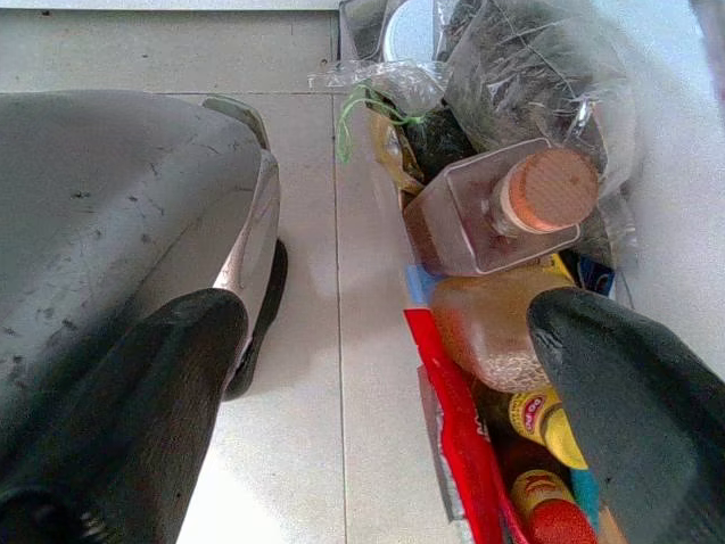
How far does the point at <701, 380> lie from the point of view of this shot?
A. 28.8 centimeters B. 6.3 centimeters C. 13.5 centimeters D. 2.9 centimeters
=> B. 6.3 centimeters
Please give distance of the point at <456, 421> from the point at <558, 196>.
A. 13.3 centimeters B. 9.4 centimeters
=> A. 13.3 centimeters
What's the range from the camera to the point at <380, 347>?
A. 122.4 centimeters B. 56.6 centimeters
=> B. 56.6 centimeters
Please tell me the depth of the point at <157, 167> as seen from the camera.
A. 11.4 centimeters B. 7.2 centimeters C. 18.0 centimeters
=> A. 11.4 centimeters
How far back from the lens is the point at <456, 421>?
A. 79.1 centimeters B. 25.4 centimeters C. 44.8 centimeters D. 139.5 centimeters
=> B. 25.4 centimeters
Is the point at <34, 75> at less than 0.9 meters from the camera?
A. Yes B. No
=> A. Yes
